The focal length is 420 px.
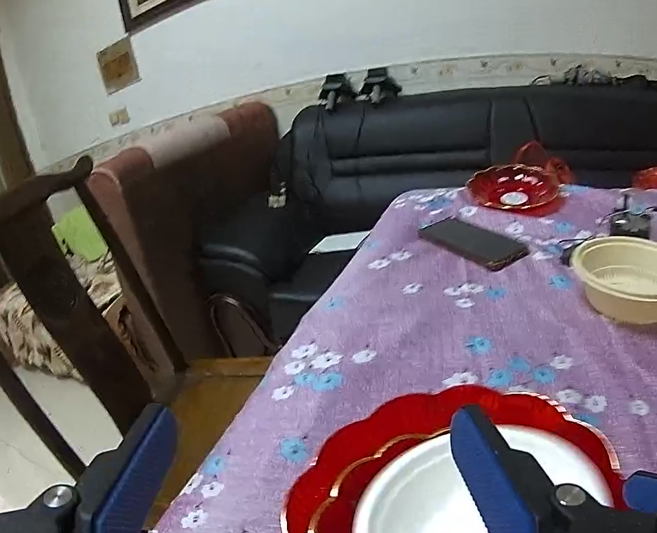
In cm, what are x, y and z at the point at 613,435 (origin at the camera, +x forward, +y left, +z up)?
(24.9, -21.9, -12.4)

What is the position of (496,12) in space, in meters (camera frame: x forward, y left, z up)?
(1.389, -0.682, 1.042)

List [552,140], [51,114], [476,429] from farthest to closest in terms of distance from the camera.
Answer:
[51,114]
[552,140]
[476,429]

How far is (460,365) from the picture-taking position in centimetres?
36.0

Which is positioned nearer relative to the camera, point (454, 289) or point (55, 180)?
point (454, 289)

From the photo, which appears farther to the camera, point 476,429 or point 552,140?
point 552,140

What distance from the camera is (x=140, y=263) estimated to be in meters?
1.228

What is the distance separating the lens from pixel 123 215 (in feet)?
3.780

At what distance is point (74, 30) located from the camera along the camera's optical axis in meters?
2.002

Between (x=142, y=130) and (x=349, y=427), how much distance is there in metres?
2.423

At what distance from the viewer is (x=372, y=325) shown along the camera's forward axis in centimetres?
42.8

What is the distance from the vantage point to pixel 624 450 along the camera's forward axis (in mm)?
234

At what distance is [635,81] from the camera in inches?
48.41

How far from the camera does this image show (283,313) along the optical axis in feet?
4.328

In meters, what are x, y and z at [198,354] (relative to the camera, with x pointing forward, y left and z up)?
(1.452, 0.472, -0.317)

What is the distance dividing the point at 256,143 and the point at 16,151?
216.1cm

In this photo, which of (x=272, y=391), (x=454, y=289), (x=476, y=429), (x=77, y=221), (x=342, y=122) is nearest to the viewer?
(x=476, y=429)

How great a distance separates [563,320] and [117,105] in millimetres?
2577

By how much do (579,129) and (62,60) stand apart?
2.929 m

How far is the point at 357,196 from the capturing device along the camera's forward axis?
5.254ft

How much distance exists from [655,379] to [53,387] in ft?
7.534

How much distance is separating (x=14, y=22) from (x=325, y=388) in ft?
11.422

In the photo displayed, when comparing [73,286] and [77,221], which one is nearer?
[73,286]
